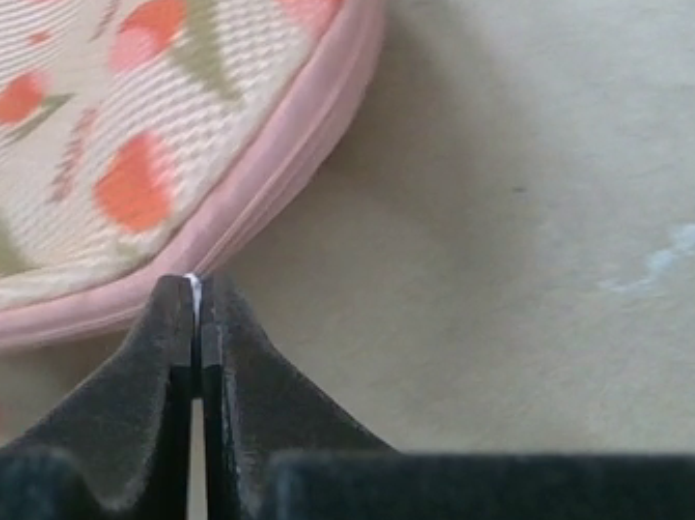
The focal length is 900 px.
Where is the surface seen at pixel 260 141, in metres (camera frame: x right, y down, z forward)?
(-0.017, -0.023, 0.171)

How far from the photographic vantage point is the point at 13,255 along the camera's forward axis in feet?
0.62

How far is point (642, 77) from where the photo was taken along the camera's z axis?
0.21m

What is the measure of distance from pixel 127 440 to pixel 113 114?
0.414 ft

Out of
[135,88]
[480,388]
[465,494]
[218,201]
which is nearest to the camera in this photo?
[465,494]

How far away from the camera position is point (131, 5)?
0.21 m

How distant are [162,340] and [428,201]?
127 mm

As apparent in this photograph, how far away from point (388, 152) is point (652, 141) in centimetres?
6.2

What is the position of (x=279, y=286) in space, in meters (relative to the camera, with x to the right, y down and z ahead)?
(-0.019, 0.007, 0.241)

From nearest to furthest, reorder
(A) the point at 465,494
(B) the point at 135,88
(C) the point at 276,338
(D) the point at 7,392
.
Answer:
(A) the point at 465,494
(B) the point at 135,88
(C) the point at 276,338
(D) the point at 7,392

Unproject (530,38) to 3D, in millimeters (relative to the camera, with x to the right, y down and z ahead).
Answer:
(43, -53, 220)

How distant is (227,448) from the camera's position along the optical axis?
3.12 inches

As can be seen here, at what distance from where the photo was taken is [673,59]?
20.5 cm

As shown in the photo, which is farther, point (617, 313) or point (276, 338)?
point (276, 338)

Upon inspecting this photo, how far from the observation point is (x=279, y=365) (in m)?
0.10

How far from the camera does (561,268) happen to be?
209 mm

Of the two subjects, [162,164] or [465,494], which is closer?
[465,494]

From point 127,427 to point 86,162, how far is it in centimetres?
12.0

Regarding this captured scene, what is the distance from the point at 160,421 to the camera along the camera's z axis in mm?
84

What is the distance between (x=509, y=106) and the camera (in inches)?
8.65

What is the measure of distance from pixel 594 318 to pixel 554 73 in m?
0.06

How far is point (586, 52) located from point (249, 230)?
9.3 cm

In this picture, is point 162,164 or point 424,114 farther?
point 424,114
